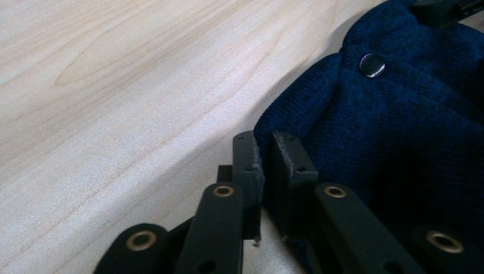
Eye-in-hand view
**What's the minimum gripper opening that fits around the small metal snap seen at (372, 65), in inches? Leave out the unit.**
0.4

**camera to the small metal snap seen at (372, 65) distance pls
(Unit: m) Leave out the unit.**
0.104

